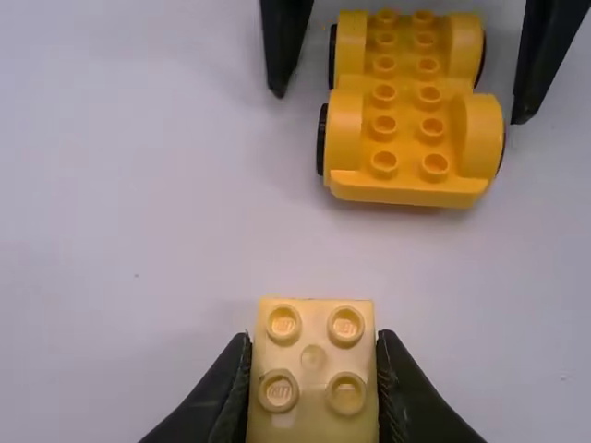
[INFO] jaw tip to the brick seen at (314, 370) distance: 0.9 cm.
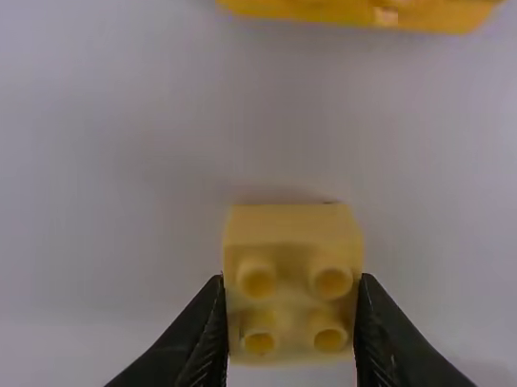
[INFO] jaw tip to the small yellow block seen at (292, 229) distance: 2.1 cm.
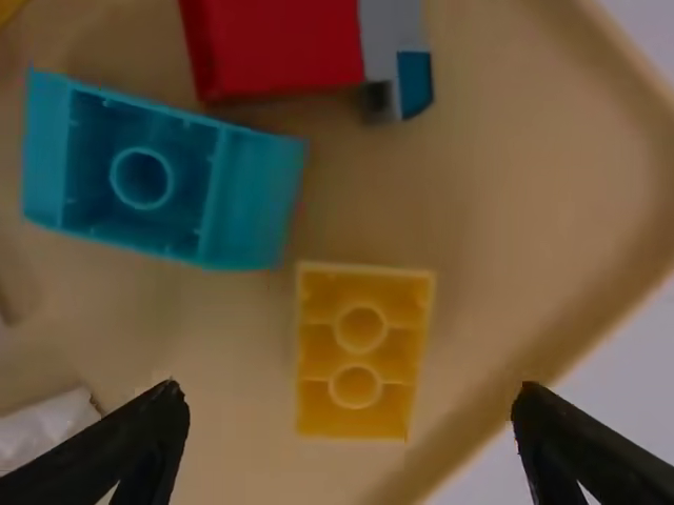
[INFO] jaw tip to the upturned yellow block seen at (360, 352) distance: 1.3 cm.
